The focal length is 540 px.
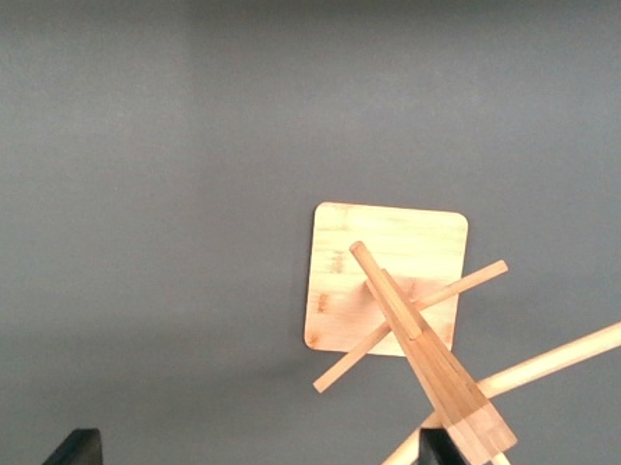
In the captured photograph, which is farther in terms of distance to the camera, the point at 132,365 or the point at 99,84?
the point at 132,365

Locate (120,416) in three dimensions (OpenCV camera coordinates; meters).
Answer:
(-0.220, 0.213, 0.602)

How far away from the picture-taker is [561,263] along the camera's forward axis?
596mm

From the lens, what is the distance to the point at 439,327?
23.41 inches

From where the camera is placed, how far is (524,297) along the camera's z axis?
0.599 m

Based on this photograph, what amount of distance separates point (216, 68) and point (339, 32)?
0.131 meters

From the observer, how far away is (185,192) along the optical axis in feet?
1.882

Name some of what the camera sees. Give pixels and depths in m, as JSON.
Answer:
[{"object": "rack", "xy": [414, 339], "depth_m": 0.359}]

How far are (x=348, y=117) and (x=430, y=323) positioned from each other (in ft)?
0.786

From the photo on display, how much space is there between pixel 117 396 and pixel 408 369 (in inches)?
13.10

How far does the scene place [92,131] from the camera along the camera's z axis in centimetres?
56.3

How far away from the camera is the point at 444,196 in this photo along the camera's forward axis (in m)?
0.582

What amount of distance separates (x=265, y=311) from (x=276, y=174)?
150mm

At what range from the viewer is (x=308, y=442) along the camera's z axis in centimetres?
61.2

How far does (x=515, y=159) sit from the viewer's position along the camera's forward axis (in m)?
0.580

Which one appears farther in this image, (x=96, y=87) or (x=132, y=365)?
(x=132, y=365)

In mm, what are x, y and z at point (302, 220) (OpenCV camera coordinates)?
(-9, -12, 581)
